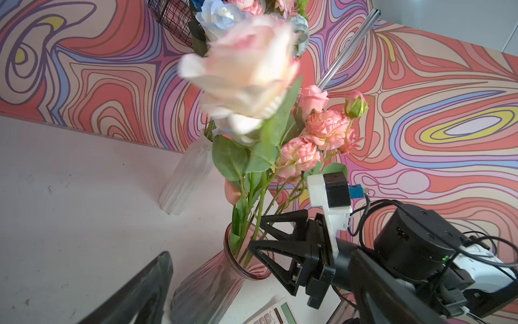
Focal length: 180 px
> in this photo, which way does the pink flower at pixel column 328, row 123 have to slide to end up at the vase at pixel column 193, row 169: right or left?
left
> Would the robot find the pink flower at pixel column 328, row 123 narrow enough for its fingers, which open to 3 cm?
Nope
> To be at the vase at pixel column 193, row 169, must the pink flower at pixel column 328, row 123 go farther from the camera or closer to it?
farther
